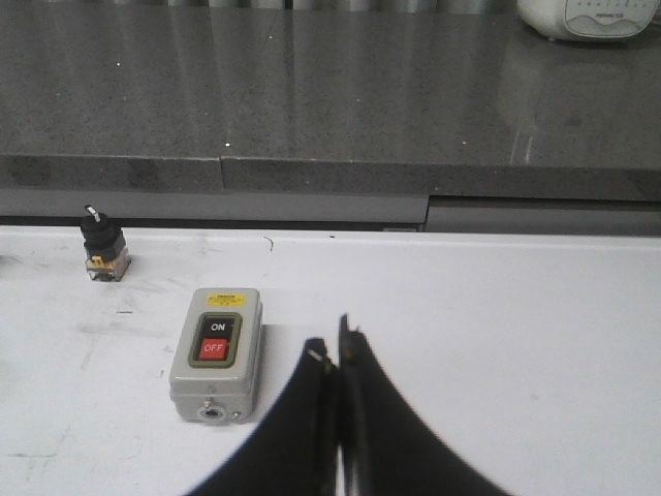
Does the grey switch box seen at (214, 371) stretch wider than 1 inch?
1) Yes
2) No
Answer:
1
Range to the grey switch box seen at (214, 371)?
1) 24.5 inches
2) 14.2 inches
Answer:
2
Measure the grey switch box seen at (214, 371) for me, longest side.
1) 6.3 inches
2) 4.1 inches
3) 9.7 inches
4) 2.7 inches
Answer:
2
